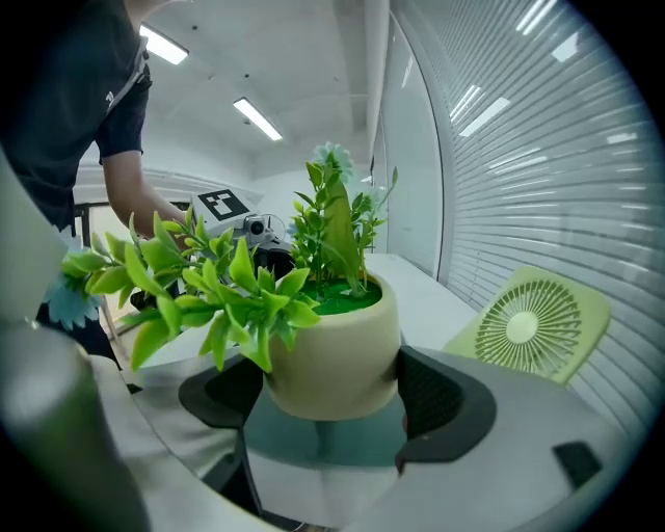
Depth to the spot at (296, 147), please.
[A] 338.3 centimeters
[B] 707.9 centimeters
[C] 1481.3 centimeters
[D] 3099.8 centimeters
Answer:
A
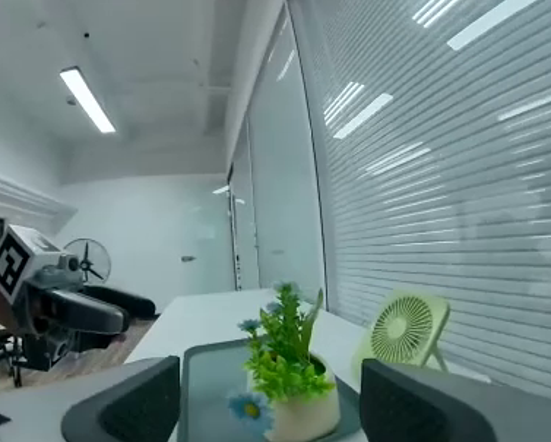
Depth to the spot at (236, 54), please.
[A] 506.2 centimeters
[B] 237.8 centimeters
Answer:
B
